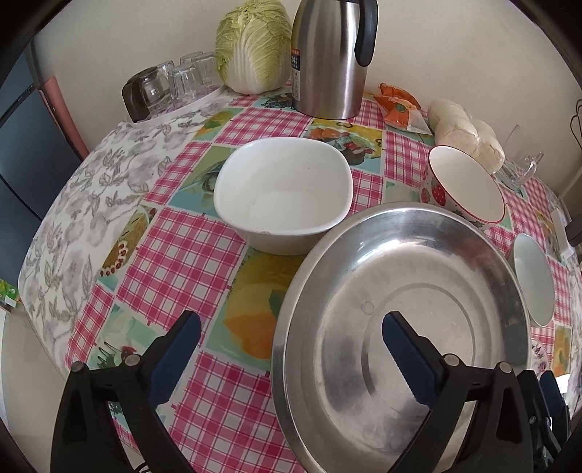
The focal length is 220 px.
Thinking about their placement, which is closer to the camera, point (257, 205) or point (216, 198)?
point (216, 198)

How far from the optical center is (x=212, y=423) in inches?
5.35

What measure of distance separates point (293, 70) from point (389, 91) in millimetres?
188

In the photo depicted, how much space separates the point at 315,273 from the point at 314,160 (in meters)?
0.120

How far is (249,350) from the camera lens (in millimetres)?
170

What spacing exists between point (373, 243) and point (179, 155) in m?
0.298

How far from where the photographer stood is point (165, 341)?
0.076 meters

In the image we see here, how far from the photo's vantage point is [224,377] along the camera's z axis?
0.158 meters

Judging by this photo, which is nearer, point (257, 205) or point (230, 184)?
point (230, 184)

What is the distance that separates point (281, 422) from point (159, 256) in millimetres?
198

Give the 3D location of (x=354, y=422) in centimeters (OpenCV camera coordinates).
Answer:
(4.4, 11.7, 11.4)

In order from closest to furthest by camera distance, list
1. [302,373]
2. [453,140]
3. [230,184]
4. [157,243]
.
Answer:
1. [302,373]
2. [230,184]
3. [157,243]
4. [453,140]

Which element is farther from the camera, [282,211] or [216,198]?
[282,211]

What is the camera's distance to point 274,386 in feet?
0.341

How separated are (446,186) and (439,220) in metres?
0.101

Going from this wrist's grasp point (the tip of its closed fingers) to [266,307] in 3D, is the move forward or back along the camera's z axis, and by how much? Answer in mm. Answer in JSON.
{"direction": "forward", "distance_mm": 56}

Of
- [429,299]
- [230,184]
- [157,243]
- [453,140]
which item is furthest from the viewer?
[453,140]

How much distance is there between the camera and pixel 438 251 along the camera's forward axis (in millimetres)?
171

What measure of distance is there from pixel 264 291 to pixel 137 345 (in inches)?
5.57

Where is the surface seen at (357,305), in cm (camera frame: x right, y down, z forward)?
(4.9, 4.1, 15.5)

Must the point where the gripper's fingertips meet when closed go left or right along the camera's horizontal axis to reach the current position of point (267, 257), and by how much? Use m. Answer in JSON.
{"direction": "left", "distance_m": 0.021}

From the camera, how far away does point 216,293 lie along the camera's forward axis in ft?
0.631

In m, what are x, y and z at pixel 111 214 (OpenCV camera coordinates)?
(-0.257, -0.051, 0.242)

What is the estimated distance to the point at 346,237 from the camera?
5.82 inches

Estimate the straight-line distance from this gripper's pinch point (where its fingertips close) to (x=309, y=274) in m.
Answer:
0.023

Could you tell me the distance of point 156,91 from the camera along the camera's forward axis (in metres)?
0.349

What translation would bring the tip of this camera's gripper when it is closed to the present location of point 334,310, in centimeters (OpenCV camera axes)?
(3.2, 0.8, 2.3)
